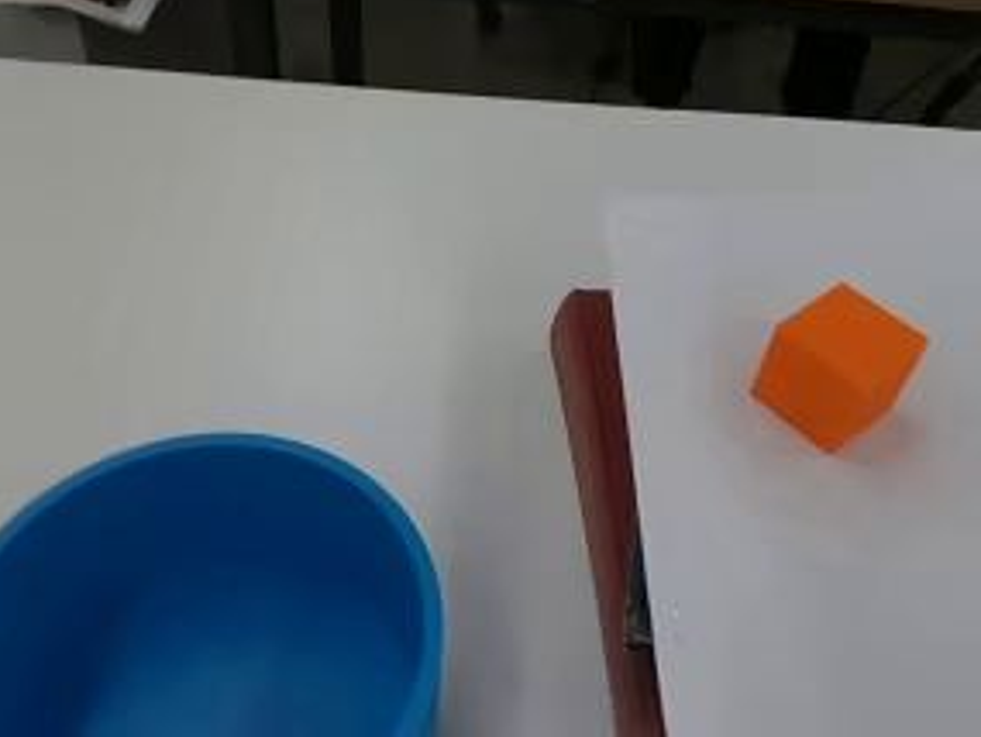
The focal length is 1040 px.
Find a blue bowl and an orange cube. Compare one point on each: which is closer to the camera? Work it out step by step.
Blue bowl: at (187, 597), depth ≈ 44.8 cm
Orange cube: at (838, 366), depth ≈ 38.3 cm
Compare the depths: 38.3 < 44.8
Closer to the camera: orange cube
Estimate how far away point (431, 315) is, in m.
0.596
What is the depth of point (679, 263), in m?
0.477
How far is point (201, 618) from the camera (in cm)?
44.5
